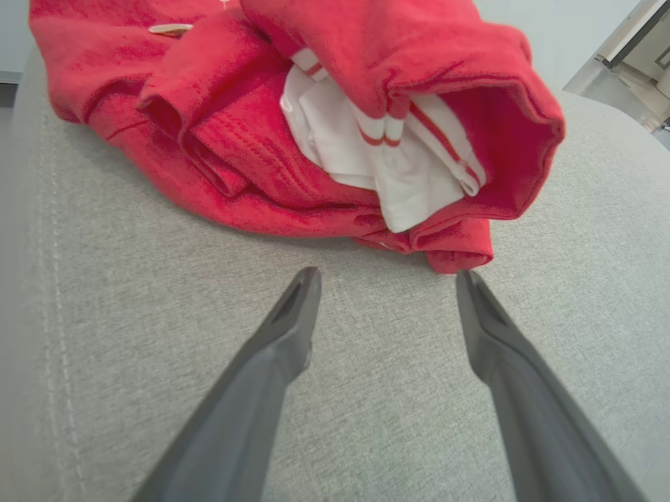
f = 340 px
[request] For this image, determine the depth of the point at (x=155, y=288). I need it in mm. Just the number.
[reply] 162
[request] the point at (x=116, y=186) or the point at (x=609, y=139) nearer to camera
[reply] point at (x=116, y=186)
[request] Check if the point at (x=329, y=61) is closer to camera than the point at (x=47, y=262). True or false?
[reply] true
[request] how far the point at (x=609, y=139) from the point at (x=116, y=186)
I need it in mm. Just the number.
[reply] 608
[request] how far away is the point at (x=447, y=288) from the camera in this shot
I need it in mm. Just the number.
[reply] 196
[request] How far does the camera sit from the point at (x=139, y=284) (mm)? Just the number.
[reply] 163
